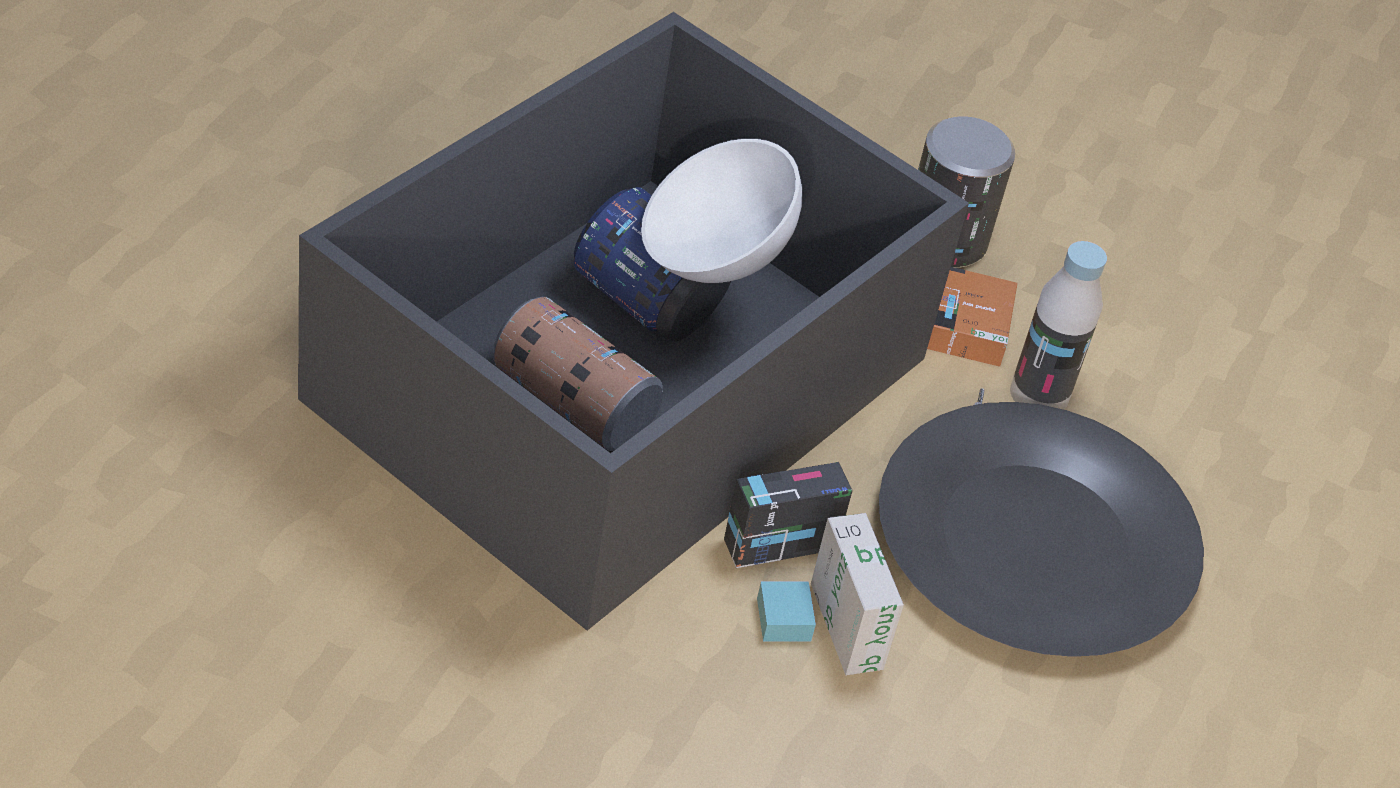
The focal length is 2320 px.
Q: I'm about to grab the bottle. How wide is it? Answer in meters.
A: 0.05 m.
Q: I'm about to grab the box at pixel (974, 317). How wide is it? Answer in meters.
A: 0.06 m.
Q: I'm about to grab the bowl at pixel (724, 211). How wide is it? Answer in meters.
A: 0.13 m.
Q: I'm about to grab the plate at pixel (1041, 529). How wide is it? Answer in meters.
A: 0.25 m.
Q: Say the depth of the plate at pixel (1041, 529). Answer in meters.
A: 1.75 m.
